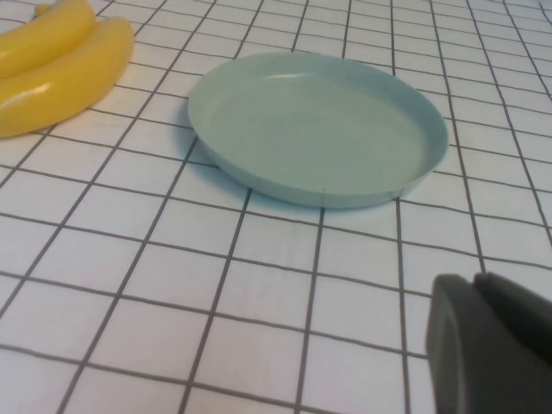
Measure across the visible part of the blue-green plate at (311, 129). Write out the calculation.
Actual span ≈ 18.7 cm
Edges: (189, 109), (445, 152)
Span in pixels = √((445 - 189)² + (152 - 109)²) = 260 px
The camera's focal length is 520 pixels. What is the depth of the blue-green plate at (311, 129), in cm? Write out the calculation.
Distance from the camera = focal length · actual span / span in pixels = 520 · 18.7 / 260 = 37.4 cm
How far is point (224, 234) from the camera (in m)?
0.32
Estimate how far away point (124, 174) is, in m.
0.35
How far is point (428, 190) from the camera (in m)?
0.37
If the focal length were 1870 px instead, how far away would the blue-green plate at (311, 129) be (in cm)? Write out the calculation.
Distance from the camera = focal length · actual span / span in pixels = 1870 · 18.7 / 260 = 134.5 cm
